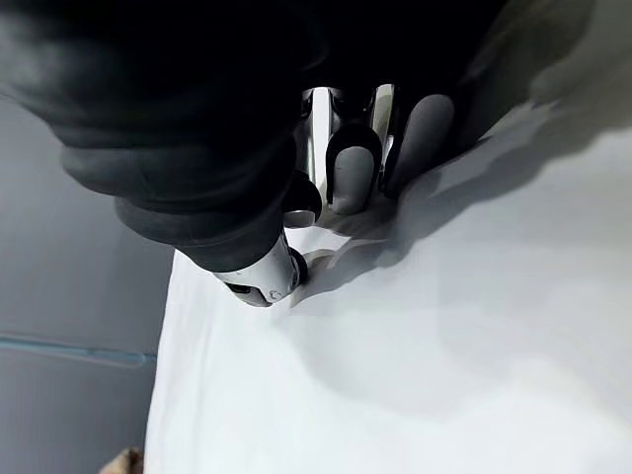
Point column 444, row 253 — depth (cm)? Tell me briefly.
Point column 444, row 253 sits about 7.6 cm away.
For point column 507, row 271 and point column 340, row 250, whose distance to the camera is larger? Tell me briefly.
Point column 340, row 250 is further.
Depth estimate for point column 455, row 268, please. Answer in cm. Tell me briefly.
7.4 cm from the camera.
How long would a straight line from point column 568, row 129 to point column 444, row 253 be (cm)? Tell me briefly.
About 3.6 cm, straight-line.
